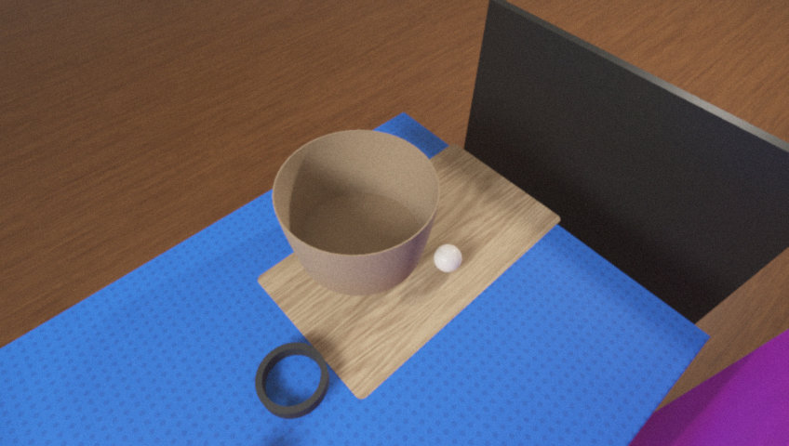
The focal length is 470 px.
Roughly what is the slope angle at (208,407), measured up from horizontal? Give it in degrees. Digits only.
0
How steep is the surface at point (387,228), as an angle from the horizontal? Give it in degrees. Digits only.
0
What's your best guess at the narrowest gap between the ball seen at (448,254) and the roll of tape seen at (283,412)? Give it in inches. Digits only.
9
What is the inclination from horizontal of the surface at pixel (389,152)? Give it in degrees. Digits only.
85
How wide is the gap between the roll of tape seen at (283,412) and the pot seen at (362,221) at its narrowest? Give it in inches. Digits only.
4
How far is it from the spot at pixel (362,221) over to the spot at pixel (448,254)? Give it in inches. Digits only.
7
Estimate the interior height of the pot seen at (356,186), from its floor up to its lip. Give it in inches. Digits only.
5
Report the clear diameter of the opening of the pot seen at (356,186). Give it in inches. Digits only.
9
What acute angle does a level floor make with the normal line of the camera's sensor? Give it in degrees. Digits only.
53
